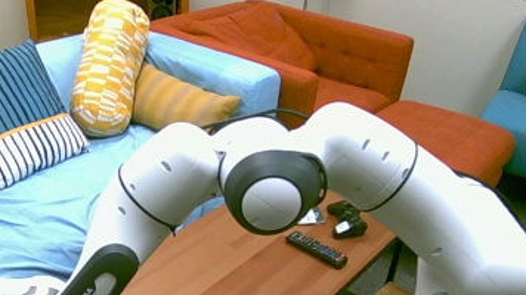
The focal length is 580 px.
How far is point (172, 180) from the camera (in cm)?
73.1
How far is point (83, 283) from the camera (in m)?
0.744
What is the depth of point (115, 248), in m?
0.737
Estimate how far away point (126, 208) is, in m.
0.748
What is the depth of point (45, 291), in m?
0.849
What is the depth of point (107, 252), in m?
0.737
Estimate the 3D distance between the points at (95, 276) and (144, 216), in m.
0.099
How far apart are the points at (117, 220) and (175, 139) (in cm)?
12.7
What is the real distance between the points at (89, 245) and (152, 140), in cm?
15.8
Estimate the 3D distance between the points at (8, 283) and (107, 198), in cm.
21.5
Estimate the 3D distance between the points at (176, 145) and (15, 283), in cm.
32.7
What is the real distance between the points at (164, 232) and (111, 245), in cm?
7.8
